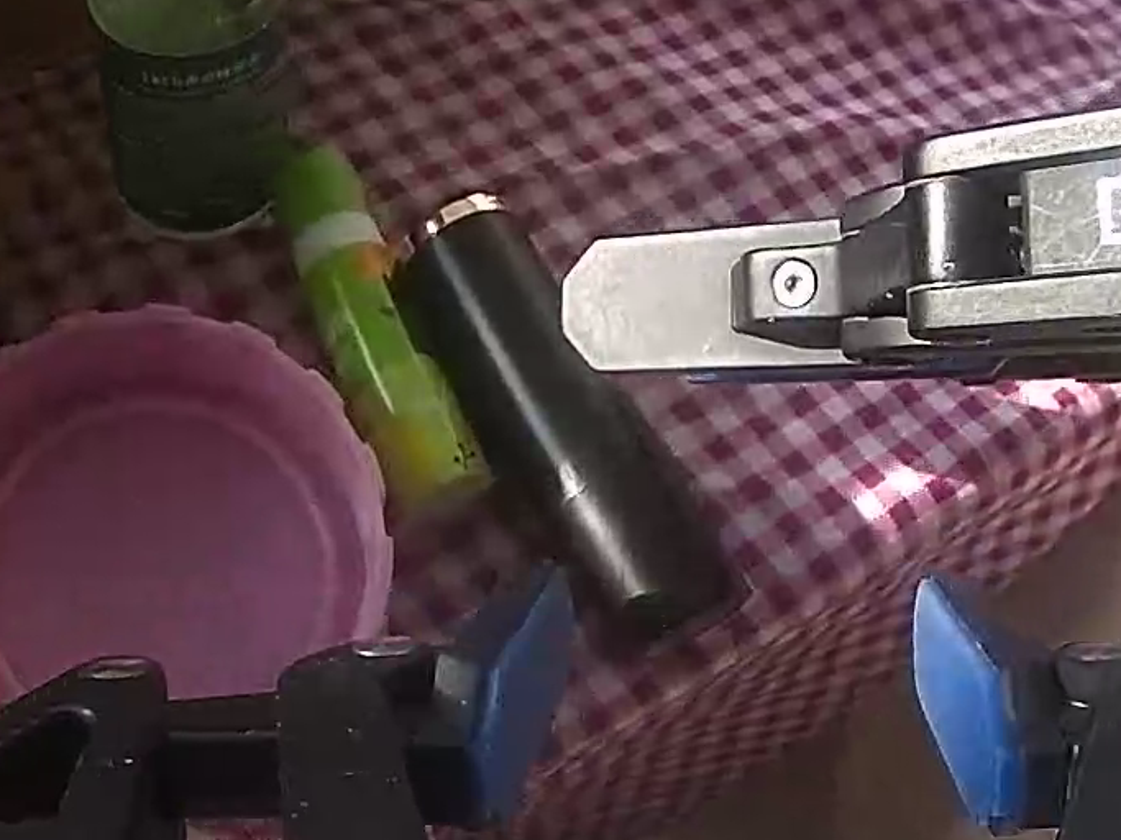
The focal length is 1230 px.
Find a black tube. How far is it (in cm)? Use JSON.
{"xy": [562, 420], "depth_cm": 17.8}
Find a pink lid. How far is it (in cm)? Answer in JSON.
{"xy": [148, 506], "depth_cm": 16.2}
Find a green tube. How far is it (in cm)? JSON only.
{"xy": [389, 342], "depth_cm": 17.9}
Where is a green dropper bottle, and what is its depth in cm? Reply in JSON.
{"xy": [189, 43], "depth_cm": 15.7}
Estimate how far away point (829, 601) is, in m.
0.192
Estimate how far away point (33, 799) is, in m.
0.079
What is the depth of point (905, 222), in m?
0.118
